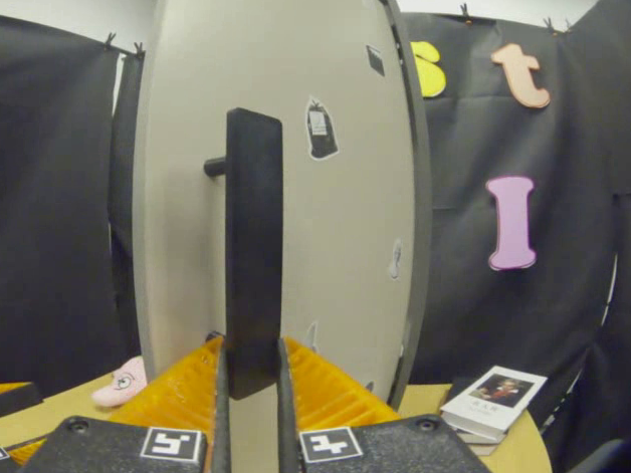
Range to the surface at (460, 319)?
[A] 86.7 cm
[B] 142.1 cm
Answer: [A] 86.7 cm
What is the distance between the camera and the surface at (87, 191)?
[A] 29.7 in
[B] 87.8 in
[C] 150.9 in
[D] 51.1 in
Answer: [A] 29.7 in
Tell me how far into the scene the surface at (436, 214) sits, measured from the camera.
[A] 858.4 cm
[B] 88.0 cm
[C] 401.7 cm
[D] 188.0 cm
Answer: [B] 88.0 cm
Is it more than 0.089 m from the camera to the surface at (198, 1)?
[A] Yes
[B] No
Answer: [A] Yes
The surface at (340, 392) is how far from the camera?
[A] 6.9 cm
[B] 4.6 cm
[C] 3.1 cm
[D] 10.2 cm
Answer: [D] 10.2 cm
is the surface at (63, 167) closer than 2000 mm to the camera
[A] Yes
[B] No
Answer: [A] Yes
